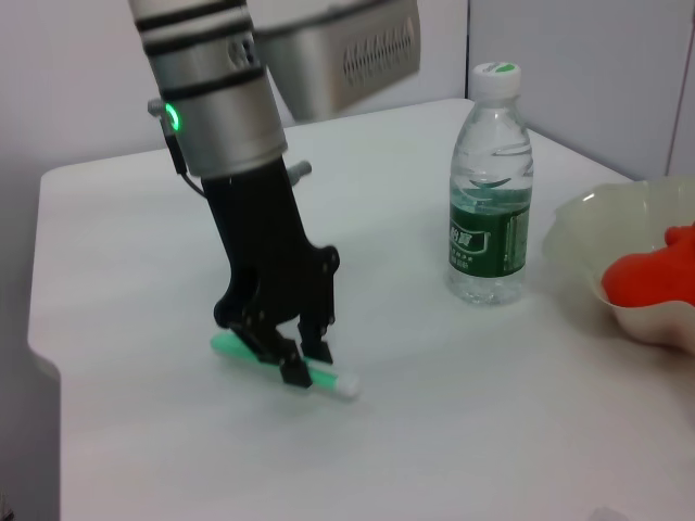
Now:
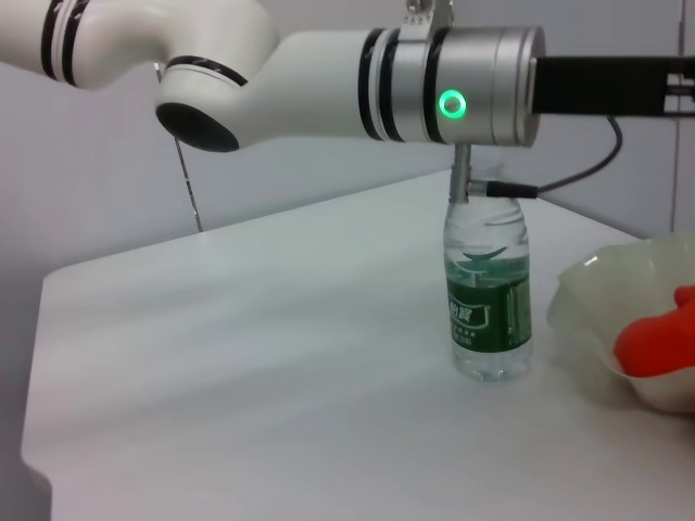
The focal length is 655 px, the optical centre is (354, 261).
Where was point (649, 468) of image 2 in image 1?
[624, 391]
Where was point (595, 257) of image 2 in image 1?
[592, 194]
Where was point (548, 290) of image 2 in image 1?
[542, 224]
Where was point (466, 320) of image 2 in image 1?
[465, 245]
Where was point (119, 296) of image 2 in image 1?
[119, 200]
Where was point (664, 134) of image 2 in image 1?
[670, 77]
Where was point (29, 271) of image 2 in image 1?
[26, 168]
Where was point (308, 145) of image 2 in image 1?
hidden
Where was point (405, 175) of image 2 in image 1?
[407, 100]
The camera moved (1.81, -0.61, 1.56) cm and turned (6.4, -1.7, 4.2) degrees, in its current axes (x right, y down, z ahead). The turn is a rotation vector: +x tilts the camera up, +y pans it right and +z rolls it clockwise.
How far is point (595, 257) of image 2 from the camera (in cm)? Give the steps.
Match in image 1: (592, 194)
Lens distortion: small
Without the rotation = (592, 194) rotated by (-6.4, 1.7, -4.2) degrees = (610, 249)
Disparity in x = 610 − 595 = 15 px
Pixels from centre = 610 − 354 = 256 px
Depth = (focal length × move right − pixels from centre × move ahead) ÷ disparity = (655 × 1.81 − 256 × 1.56) ÷ 15 = (1185.55 − 399.36) ÷ 15 = 786.19 ÷ 15 = 52.4 cm
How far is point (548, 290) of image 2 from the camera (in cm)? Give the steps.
Match in image 1: (542, 224)
Lens distortion: small
Without the rotation = (542, 224) rotated by (-6.4, 1.7, -4.2) degrees = (562, 283)
Disparity in x = 562 − 548 = 14 px
Pixels from centre = 562 − 354 = 208 px
Depth = (focal length × move right − pixels from centre × move ahead) ÷ disparity = (655 × 1.81 − 208 × 1.56) ÷ 14 = (1185.55 − 324.48) ÷ 14 = 861.07 ÷ 14 = 61.5 cm
